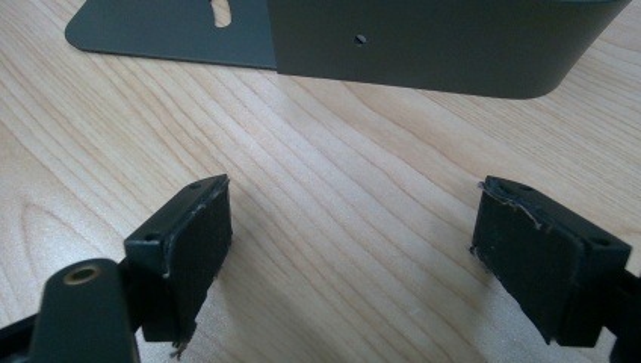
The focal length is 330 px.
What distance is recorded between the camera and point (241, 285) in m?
0.097

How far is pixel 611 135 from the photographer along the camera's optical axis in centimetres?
12.2

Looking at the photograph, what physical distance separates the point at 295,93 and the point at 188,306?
0.302ft

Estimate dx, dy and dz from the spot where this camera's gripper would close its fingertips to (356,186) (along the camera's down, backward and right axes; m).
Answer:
(-0.005, 0.000, 0.004)

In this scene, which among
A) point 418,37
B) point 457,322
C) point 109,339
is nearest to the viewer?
point 109,339

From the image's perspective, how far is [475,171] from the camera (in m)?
0.115

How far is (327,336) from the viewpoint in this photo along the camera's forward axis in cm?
9.1

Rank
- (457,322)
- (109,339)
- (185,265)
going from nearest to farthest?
(109,339) → (185,265) → (457,322)

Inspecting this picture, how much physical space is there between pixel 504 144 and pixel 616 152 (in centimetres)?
4.0

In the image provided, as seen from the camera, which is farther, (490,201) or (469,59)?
(469,59)

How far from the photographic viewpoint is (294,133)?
123 millimetres

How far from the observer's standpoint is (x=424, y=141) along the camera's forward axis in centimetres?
12.1

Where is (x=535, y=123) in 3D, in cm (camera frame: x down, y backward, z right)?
(-2.2, -12.5, 8.3)

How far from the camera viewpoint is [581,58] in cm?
14.2

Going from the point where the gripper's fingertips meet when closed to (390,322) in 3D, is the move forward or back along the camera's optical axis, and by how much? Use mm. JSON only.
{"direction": "back", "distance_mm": 20}

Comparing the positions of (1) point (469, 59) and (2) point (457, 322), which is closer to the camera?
(2) point (457, 322)

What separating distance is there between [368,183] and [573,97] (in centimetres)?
9.4

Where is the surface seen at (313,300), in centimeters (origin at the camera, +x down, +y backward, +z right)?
(3.5, -9.5, -0.2)

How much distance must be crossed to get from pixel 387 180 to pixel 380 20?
2.15 inches

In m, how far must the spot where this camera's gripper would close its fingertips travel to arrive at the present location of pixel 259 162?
0.034

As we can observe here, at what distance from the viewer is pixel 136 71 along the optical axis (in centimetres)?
13.9

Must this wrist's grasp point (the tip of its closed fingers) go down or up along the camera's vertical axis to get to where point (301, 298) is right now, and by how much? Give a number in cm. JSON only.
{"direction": "down", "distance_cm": 2.8}

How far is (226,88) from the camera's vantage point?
5.28 inches

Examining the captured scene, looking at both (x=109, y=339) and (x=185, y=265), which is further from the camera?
(x=185, y=265)

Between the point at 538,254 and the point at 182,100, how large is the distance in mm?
128

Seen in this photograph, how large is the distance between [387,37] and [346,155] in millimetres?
44

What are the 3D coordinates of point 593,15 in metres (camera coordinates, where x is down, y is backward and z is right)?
(-0.051, -0.101, 0.084)
